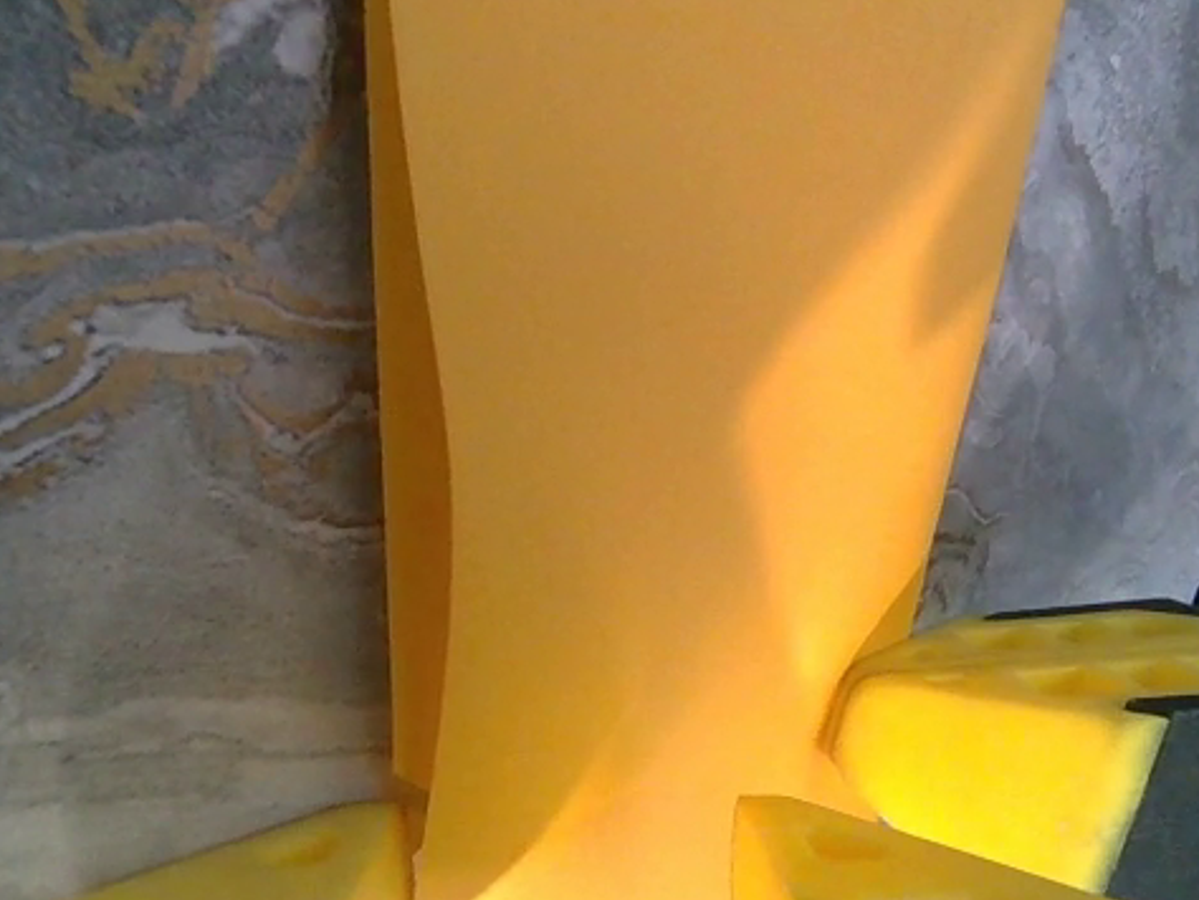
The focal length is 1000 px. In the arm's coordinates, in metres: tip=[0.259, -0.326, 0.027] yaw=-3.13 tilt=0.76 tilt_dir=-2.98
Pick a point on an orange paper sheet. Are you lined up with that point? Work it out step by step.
Orange paper sheet: pixel (704, 122)
Where the gripper would land, going straight down: (487, 794)
Gap right in the picture ≈ 0.026 m
Gap up in the picture ≈ 0.065 m
Picture right, in the arm's axes = (cos(yaw), sin(yaw)) = (cos(-3.13), sin(-3.13)) = (-1.000, -0.012)
Picture up, in the arm's axes = (-sin(yaw), cos(yaw)) = (0.012, -1.000)
Move = gap right * picture right + gap up * picture up = 0.026 * (-1.000, -0.012) + 0.065 * (0.012, -1.000) = (-0.025, -0.065) m
New position = tip + move = (0.259, -0.326) + (-0.025, -0.065) = (0.234, -0.391) m
Length of the move = sqrt((-0.025)^2 + (-0.065)^2) = 0.070 m
Lined up (within 0.02 m)? 0.070 >= 0.02, so no
